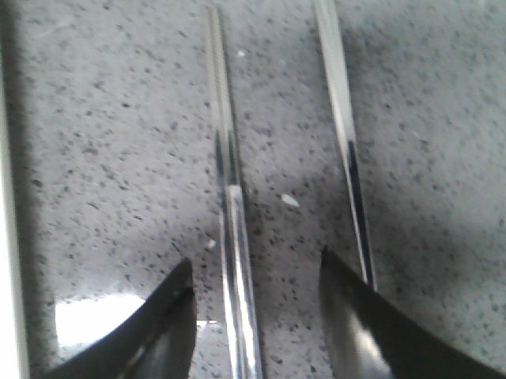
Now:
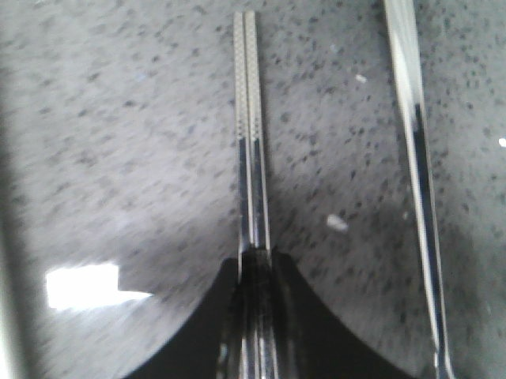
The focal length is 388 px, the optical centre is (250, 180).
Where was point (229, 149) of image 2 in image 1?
[204, 140]
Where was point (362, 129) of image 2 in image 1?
[307, 124]
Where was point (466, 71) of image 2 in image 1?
[383, 79]
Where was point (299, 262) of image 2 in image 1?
[261, 232]
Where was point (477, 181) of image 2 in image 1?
[398, 165]
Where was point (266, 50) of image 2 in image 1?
[231, 64]
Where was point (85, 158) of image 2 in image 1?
[90, 148]
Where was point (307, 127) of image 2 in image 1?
[264, 123]
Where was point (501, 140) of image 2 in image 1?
[413, 133]
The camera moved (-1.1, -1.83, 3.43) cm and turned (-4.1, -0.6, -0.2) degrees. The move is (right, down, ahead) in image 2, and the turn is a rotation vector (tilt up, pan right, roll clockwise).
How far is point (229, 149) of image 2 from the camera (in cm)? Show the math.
Match in image 1: (204, 140)
Lens distortion: small
Corrected for the turn = (204, 140) rotated by (4.1, 0.6, 0.2) degrees = (208, 112)
Disparity in y = 112 - 149 = -37 px
Pixels from centre = 112 - 180 = -68 px
Depth = (focal length × move down - pixels from centre × move ahead) / disparity = (388 × (-1.83) - (-68) × 3.43) / (-37) = (-710.04 - (-233.24)) / (-37) = -476.8 / (-37) = 12.9 cm
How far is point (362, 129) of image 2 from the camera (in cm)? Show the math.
Match in image 1: (307, 124)
Lens distortion: small
Corrected for the turn = (307, 124) rotated by (4.1, 0.6, 0.2) degrees = (312, 95)
Disparity in x = 312 - 362 = -50 px
Pixels from centre = 312 - 250 = 62 px
Depth = (focal length × move right - pixels from centre × move ahead) / disparity = (388 × (-1.1) - 62 × 3.43) / (-50) = (-426.8 - 212.66) / (-50) = -639.46 / (-50) = 12.8 cm
